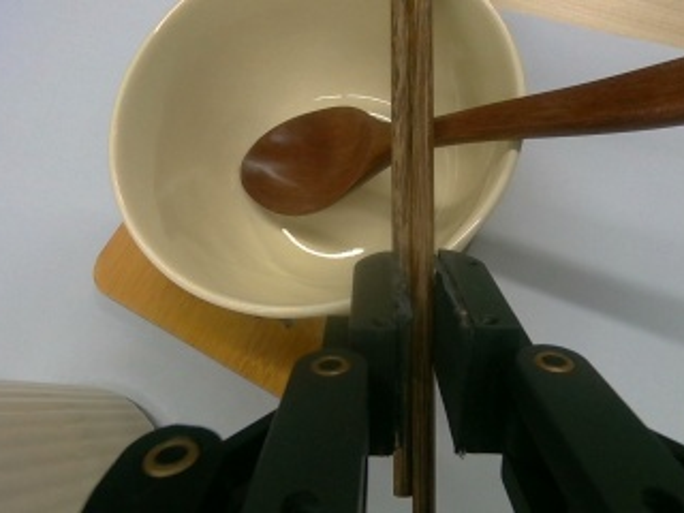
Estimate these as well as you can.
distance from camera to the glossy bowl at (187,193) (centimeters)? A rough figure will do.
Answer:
16 cm.
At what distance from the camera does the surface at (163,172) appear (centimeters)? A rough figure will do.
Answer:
16 cm.
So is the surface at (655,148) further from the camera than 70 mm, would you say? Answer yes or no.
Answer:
Yes.
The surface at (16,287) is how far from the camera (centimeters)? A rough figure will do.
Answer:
22 cm.
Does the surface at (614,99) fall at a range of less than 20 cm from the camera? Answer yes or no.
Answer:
Yes.
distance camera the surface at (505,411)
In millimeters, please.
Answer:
72 mm.
